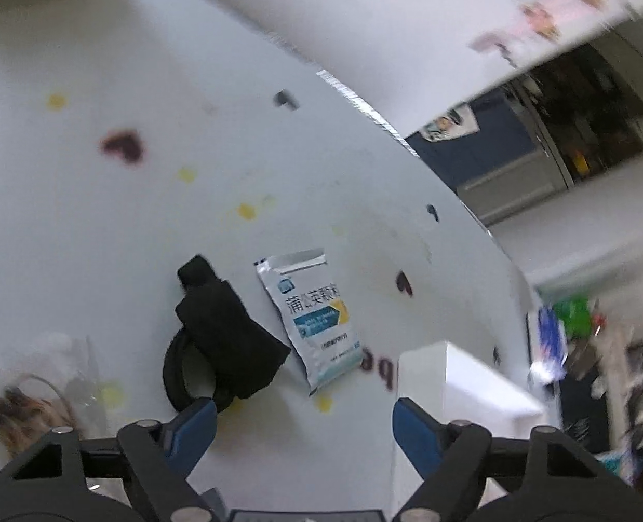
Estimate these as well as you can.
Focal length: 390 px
Input: Estimate depth: the point at x=351, y=459.
Output: ~10.1 in.
Input: What's the range from the camera to the point at x=102, y=353?
Output: ~6.7 in.
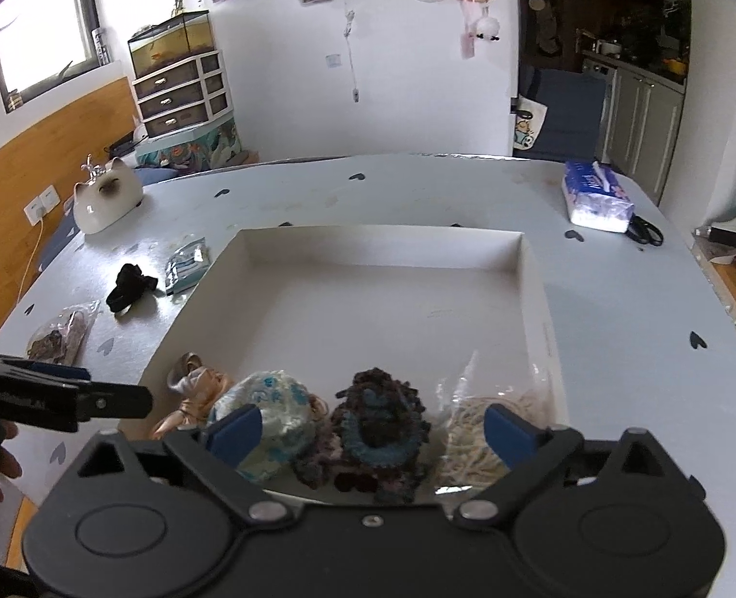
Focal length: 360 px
Input: Estimate depth: the point at x=427, y=431.
Output: ~8.5 in.
Input: What's the range from the camera to the point at x=264, y=288?
Output: ~15.3 in.
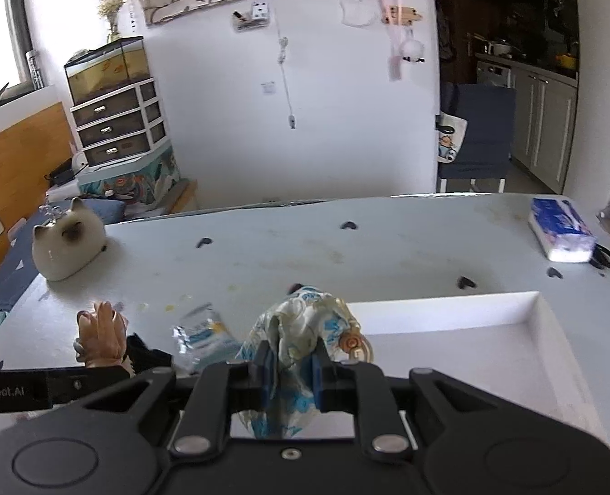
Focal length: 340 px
Input: Estimate depth: the point at x=51, y=203.
Output: ~44.8 in.
Input: What's the range from the camera to the point at x=108, y=254?
Output: ~23.7 in.
